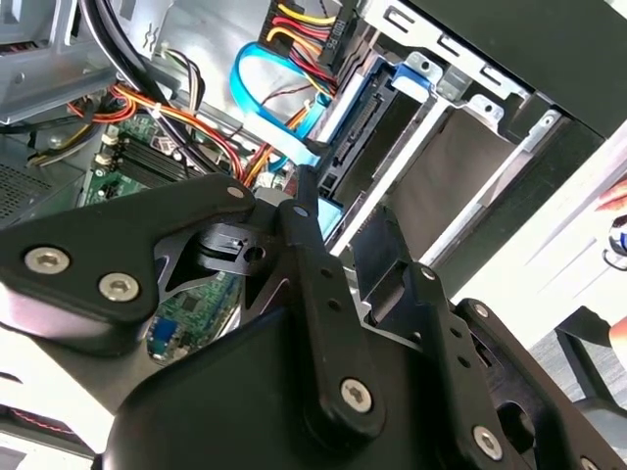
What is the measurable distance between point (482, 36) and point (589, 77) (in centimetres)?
4.7

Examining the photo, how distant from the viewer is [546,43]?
0.15 metres

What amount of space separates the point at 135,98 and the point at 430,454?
0.24m

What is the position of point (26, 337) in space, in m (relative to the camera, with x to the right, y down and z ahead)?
(-0.046, 0.017, 0.062)

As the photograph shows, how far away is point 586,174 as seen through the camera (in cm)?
35.5

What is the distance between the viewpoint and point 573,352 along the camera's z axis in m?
0.84

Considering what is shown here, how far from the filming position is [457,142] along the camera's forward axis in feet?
0.90

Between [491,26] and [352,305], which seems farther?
[491,26]

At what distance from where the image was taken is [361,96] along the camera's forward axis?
0.18m

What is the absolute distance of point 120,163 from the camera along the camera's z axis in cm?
33.9

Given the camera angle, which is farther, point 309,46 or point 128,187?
point 128,187

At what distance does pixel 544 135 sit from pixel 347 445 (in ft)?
0.54

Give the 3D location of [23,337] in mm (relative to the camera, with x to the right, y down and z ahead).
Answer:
(-47, 17, 62)

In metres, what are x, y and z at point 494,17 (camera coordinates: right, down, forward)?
(0.068, -0.080, 0.143)

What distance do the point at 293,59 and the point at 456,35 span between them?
0.274 ft

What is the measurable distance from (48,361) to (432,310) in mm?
84

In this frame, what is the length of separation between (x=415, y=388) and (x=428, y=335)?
0.054ft

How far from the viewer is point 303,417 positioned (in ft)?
0.21

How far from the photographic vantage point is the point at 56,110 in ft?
1.04

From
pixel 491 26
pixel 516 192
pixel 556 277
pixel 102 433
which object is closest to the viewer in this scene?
pixel 102 433

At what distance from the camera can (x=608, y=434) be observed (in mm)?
684

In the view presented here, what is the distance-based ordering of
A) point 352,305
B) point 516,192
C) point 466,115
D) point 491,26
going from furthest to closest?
point 466,115
point 516,192
point 491,26
point 352,305

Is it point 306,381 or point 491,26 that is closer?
point 306,381
